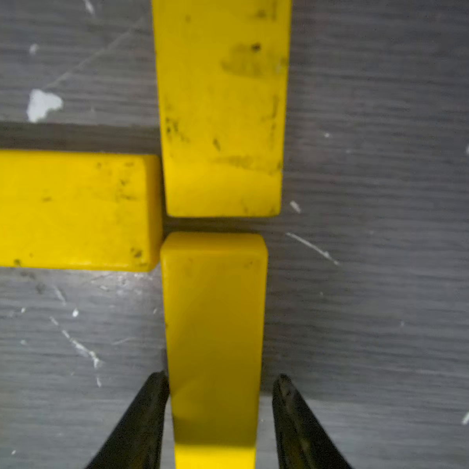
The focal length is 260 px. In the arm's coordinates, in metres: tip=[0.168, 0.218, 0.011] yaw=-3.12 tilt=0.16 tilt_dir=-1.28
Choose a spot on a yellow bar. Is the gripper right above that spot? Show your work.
Yellow bar: at (208, 443)
Spot straight below the gripper: (231, 386)
Offset right in the picture: about -0.006 m
Offset up in the picture: about -0.008 m
Picture right, in the arm's axes = (cos(yaw), sin(yaw)) = (cos(-3.12), sin(-3.12)) = (-1.000, -0.022)
Picture up, in the arm's axes = (-sin(yaw), cos(yaw)) = (0.022, -1.000)
Move = offset right * picture right + offset up * picture up = -0.006 * (-1.000, -0.022) + (-0.008) * (0.022, -1.000) = (0.006, 0.008) m
Target = tip + move = (0.168, 0.218) + (0.006, 0.008) = (0.174, 0.226) m
Distance to move = sqrt(0.006^2 + 0.008^2) = 0.010 m
Lined up (within 0.02 m)? 0.010 < 0.02, so yes
